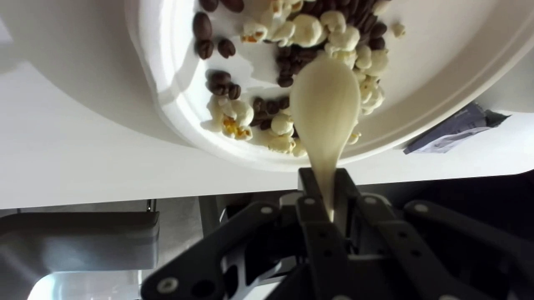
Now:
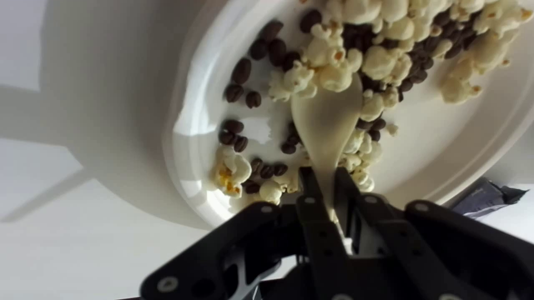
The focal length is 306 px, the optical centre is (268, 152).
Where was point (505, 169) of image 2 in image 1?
[493, 92]
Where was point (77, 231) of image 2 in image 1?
[8, 120]
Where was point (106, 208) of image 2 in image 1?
[42, 93]
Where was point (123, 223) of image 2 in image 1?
[67, 115]
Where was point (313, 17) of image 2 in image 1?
out of view
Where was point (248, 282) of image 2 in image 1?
on the gripper
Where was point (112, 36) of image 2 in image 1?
out of view
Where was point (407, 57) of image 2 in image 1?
out of view
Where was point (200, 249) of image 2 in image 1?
on the gripper
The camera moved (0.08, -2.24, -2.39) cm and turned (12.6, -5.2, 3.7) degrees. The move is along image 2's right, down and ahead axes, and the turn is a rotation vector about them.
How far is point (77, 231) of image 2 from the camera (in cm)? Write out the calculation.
Match in image 1: (8, 120)
Lens distortion: small
With the camera's turn undone = (8, 120) rotated by (-12.6, 5.2, -3.7) degrees = (52, 202)
Parallax in y = 202 - 231 = -29 px
Pixels from centre = 202 - 152 = 50 px
Depth = (focal length * move down - pixels from centre * move ahead) / parallax = (306 * (-2.24) - 50 * (-2.39)) / (-29) = (-685.44 - (-119.5)) / (-29) = -565.94 / (-29) = 19.5 cm
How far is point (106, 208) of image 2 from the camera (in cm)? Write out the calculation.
Match in image 1: (42, 93)
Lens distortion: small
With the camera's turn undone = (42, 93) rotated by (-12.6, 5.2, -3.7) degrees = (84, 175)
Parallax in y = 175 - 208 = -33 px
Pixels from centre = 175 - 152 = 23 px
Depth = (focal length * move down - pixels from centre * move ahead) / parallax = (306 * (-2.24) - 23 * (-2.39)) / (-33) = (-685.44 - (-54.97)) / (-33) = -630.47 / (-33) = 19.1 cm
